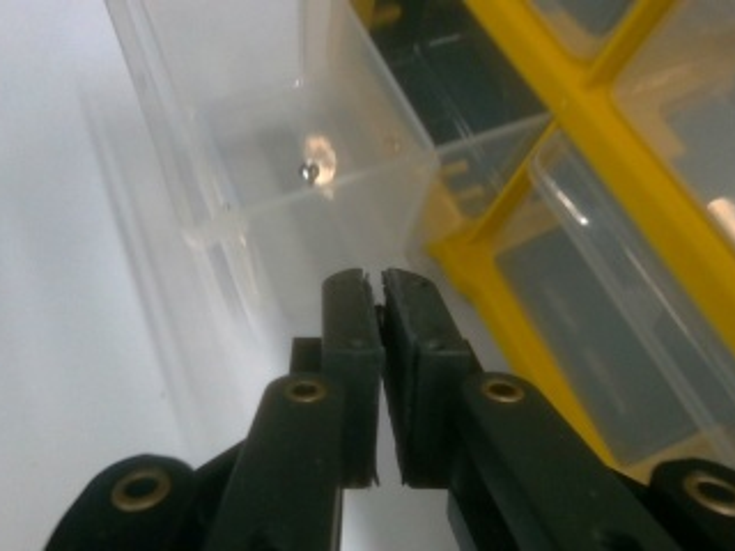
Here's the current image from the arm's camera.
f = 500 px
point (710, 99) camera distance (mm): 129
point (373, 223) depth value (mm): 182
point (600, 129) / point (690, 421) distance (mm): 96
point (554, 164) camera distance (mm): 163
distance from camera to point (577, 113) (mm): 150
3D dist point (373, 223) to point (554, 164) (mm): 62
